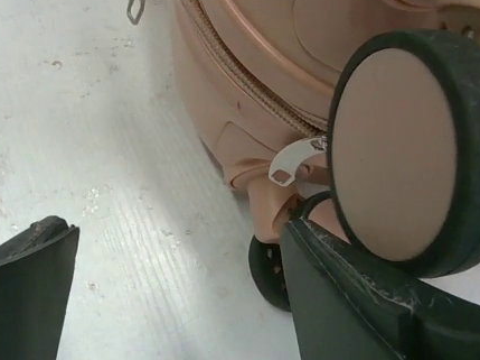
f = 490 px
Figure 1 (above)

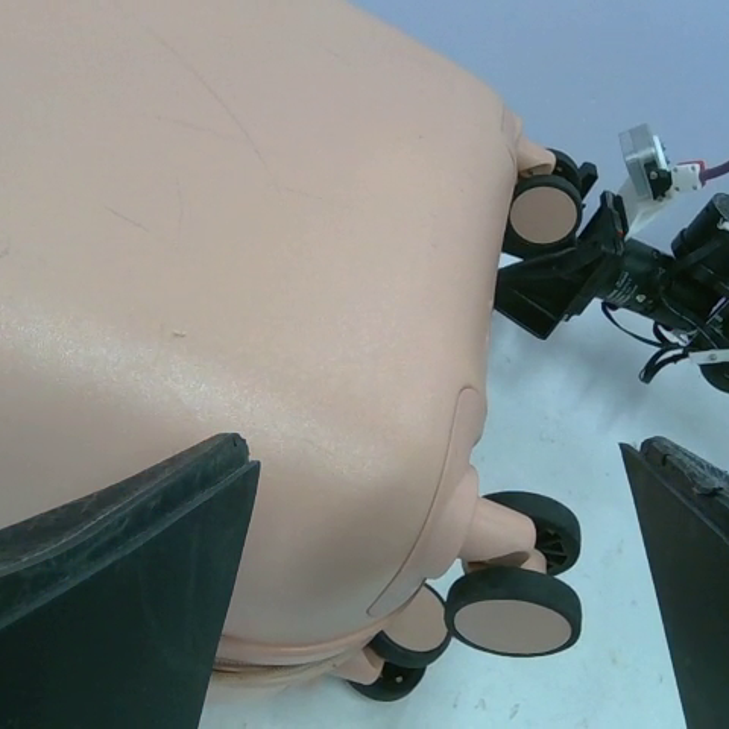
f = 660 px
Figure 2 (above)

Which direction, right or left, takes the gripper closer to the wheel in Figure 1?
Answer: right
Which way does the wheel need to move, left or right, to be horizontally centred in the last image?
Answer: left
